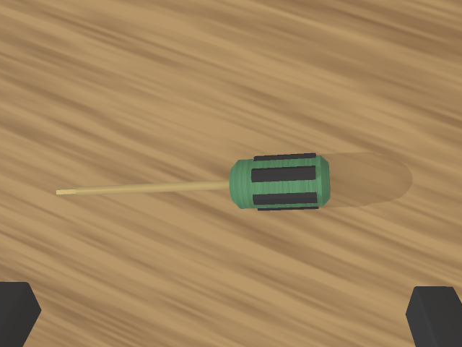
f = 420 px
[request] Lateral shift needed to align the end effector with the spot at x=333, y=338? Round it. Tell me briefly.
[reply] 4 centimeters right.
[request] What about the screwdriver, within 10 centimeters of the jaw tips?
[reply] yes
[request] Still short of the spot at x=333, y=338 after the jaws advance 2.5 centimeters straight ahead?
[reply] yes
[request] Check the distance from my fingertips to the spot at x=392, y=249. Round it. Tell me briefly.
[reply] Something like 10 centimeters.
